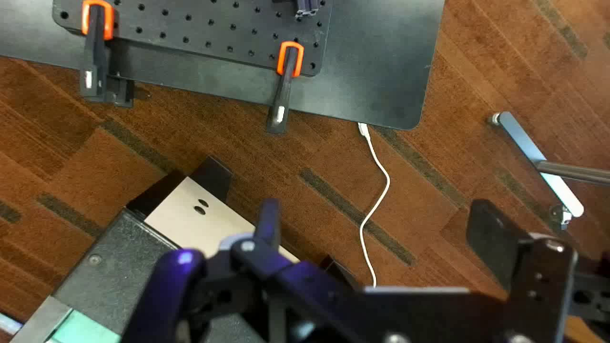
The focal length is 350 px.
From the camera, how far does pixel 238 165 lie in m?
1.39

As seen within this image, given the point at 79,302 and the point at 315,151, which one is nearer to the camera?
the point at 79,302

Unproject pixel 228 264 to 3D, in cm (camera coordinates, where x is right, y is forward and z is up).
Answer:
(-2.5, 11.2, -3.0)

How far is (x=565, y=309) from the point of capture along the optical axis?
3.27 inches

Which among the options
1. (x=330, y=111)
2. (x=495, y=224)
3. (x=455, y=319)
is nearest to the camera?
(x=455, y=319)

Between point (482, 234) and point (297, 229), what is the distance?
1.37 meters

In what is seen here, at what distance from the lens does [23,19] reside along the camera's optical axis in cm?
39.8

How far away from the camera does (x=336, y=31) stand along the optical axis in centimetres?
47.2

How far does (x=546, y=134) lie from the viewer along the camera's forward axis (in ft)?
5.55

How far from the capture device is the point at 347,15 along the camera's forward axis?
1.539 feet

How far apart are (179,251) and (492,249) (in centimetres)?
11.8

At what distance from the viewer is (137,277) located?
15.40 inches

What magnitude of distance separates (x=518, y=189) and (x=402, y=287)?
2.442 ft

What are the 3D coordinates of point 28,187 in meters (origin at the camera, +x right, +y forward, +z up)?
(-1.026, 1.287, -0.057)

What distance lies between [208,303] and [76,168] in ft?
4.74

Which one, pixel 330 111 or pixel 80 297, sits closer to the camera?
pixel 80 297

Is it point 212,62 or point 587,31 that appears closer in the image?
point 212,62

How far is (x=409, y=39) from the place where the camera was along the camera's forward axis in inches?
19.44

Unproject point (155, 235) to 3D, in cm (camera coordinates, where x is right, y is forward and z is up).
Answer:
(-16.9, 38.9, -7.0)

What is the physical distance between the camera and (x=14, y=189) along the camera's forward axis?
4.203ft

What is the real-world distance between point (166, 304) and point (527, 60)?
6.243 ft

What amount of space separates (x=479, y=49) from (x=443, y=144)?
0.44 m

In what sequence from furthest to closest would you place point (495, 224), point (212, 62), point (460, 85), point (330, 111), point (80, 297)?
point (460, 85) > point (330, 111) > point (212, 62) > point (80, 297) > point (495, 224)
